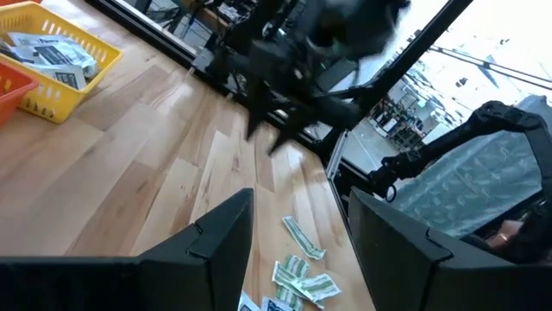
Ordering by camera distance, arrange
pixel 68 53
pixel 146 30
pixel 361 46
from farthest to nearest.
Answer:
1. pixel 146 30
2. pixel 68 53
3. pixel 361 46

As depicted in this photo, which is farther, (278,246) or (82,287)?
(278,246)

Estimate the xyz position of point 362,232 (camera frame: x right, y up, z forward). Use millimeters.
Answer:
(28, -24, 92)

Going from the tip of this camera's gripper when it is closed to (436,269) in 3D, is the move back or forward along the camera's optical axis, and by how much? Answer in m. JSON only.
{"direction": "back", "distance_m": 0.053}

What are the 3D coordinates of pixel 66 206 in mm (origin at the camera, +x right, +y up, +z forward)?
(-188, -43, 247)

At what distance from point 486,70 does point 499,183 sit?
218.2 centimetres

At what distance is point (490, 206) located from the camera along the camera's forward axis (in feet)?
6.39

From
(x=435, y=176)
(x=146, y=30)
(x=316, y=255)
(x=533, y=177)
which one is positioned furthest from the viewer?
(x=435, y=176)

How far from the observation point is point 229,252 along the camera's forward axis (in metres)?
0.07

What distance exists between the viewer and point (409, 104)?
397.7 cm

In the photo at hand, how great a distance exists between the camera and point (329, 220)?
1.813ft

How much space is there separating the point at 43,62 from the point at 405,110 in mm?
4282

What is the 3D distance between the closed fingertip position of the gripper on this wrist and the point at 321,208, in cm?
47.5

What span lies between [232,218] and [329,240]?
450 millimetres

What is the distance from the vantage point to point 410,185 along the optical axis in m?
2.38

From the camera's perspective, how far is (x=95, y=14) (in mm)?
587

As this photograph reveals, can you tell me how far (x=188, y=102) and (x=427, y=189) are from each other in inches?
86.61

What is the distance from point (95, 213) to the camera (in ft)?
0.85

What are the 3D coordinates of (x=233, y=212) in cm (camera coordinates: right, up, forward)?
(-1.3, -1.6, 8.3)

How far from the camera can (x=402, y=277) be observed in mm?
69

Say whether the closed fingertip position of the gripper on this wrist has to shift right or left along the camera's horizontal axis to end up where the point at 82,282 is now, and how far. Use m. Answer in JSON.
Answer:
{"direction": "left", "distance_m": 0.035}

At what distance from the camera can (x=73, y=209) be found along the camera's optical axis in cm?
24.9

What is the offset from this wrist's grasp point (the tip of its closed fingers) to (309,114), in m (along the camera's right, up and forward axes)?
(0.028, 0.072, 0.229)

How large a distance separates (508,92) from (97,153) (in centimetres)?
416.6

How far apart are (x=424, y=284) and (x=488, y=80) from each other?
429.5 centimetres

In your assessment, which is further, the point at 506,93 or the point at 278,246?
the point at 506,93

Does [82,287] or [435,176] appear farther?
[435,176]
